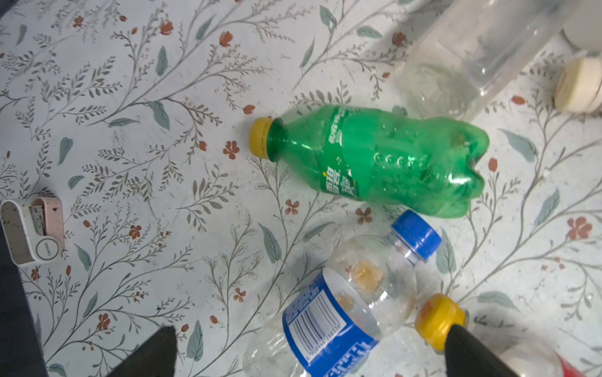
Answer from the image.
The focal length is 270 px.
Work out which of the spot at 287,78 and the blue-label bottle at 324,334 is closer to the camera. Tell me briefly.
=> The blue-label bottle at 324,334.
Find the distance between the spot at 513,82 and the camera. Tell me briefly.
=> 20.2 cm from the camera.
Distance of the spot at 126,182 from the lens? Tell me briefly.
=> Roughly 29.0 cm.
So how far away from us is the spot at 536,107 in this picture? Tell me briefly.
=> 19.7 cm, roughly.
Less than 10 cm between the lens and the spot at 321,92? (Y/N)
=> N
How far does the spot at 240,141 lie from the point of view of this shot? Tell me briefly.
=> Roughly 25.9 cm from the viewpoint.
